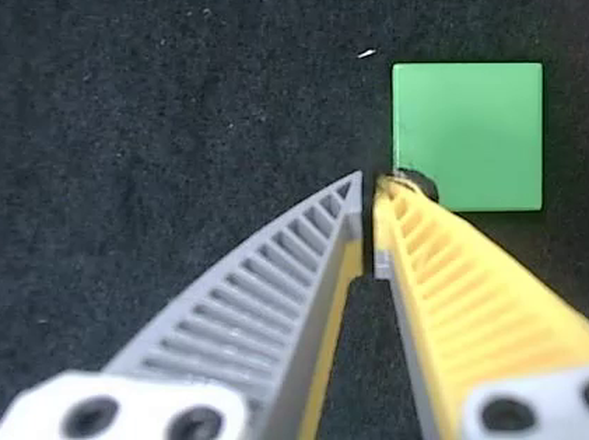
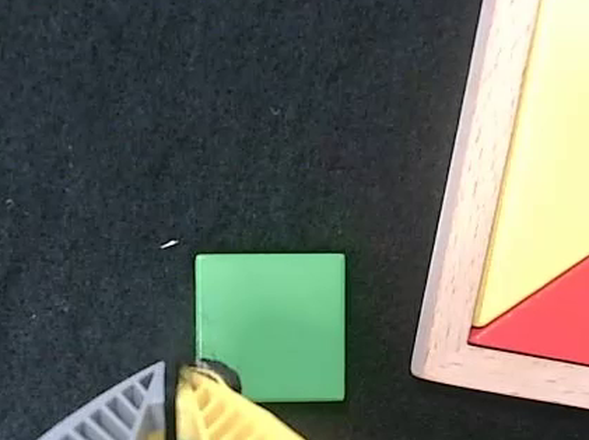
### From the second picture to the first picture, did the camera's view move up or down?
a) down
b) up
a

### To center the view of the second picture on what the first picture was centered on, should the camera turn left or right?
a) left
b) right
a

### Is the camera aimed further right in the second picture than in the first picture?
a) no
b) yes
b

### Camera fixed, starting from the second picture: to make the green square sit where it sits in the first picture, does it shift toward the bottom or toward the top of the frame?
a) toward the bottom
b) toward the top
b

